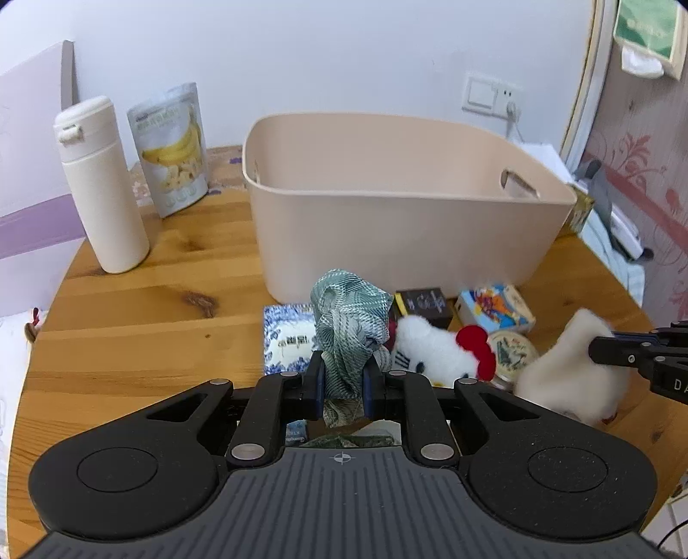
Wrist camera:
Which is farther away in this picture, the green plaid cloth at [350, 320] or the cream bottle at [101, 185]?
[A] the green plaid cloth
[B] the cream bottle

[B] the cream bottle

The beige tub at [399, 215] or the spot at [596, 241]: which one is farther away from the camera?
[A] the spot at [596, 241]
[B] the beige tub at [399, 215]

[A] the spot at [596, 241]

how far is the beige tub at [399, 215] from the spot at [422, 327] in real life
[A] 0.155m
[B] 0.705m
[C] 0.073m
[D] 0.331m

[C] 0.073m

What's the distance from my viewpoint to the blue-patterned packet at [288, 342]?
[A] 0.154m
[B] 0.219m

[B] 0.219m

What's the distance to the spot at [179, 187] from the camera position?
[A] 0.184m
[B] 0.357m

[B] 0.357m

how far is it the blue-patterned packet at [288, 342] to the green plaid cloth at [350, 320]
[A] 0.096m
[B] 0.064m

[A] 0.096m

